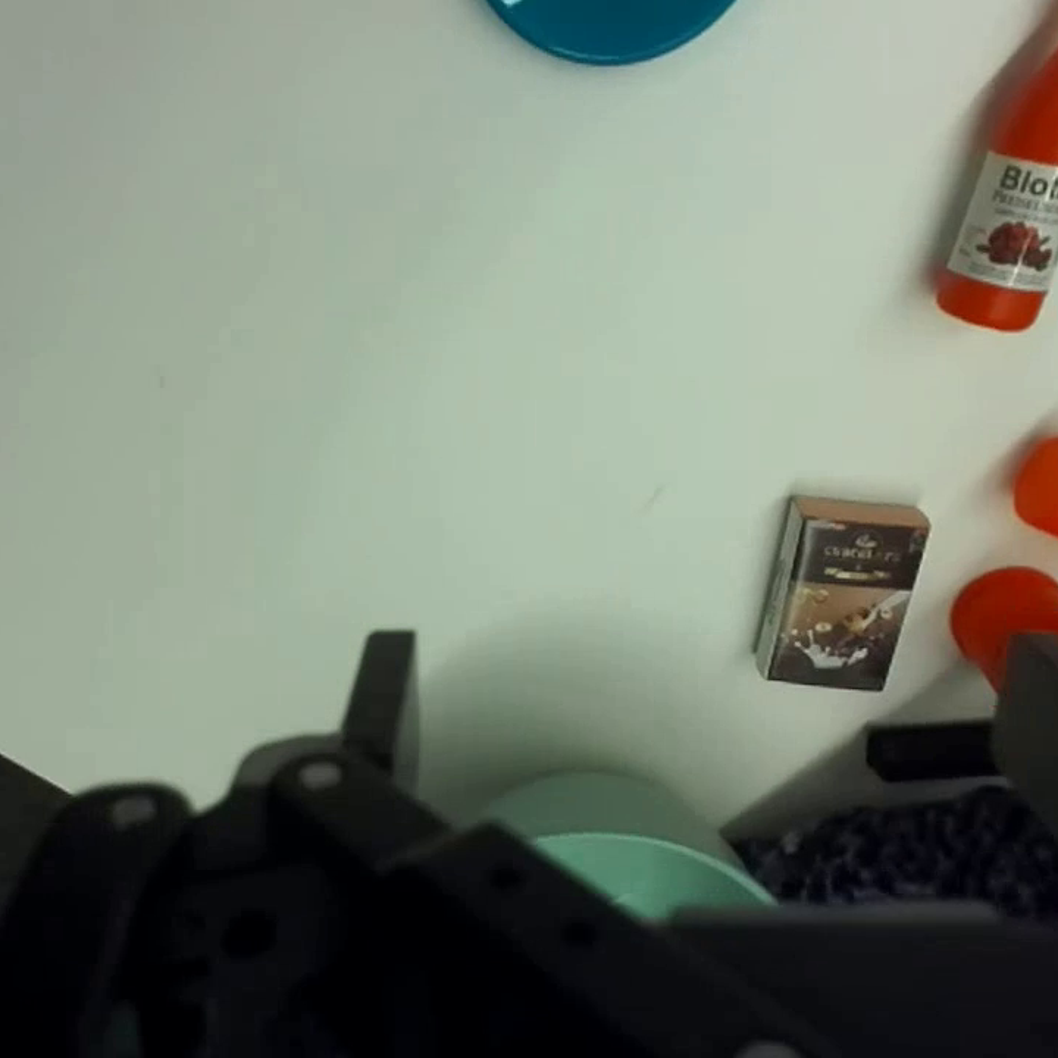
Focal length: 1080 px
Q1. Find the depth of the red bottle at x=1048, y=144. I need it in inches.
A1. Somewhere near 13.1 in.

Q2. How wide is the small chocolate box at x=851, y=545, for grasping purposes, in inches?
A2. About 2.0 in, judging by the image.

